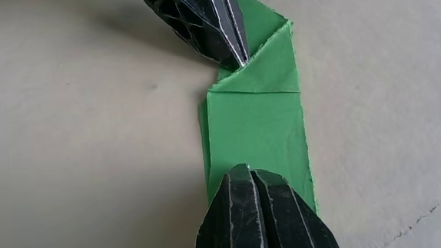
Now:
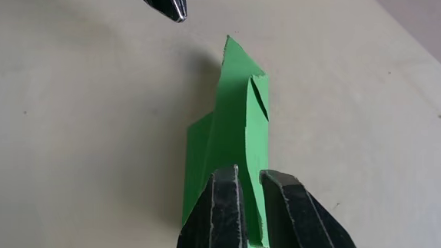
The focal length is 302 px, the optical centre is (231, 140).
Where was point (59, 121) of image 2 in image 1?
[8, 116]
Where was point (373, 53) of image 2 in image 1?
out of view
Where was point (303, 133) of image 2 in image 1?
[375, 77]
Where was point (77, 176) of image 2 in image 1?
[40, 200]
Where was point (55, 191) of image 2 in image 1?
[10, 229]
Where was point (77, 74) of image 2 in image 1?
[28, 40]
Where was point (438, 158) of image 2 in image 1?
out of view
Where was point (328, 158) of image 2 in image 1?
[420, 112]
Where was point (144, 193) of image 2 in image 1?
[144, 211]
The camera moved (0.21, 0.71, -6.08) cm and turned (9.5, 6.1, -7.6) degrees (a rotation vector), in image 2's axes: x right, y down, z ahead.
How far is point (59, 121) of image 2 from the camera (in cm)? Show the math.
Match in image 1: (8, 116)
Lens distortion: too large to triangulate
Depth by eye ≈ 15.7 cm
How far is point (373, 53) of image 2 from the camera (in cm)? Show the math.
Match in image 1: out of view, so can't triangulate
Depth by eye ≈ 25.2 cm
